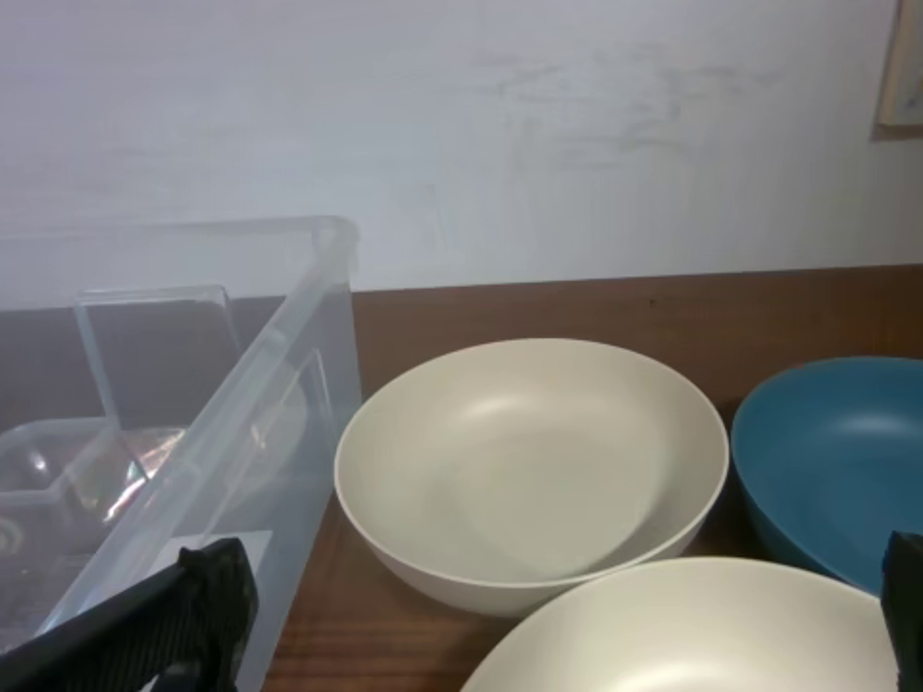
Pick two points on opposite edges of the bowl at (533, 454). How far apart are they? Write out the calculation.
True span ~ 19.6 cm
Edge pixels: (360, 532), (706, 398)
Span in the image = sqrt((706 - 360)**2 + (532 - 398)**2) = 371 px
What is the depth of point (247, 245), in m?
0.38
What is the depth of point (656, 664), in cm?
25.7
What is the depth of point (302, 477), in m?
0.31
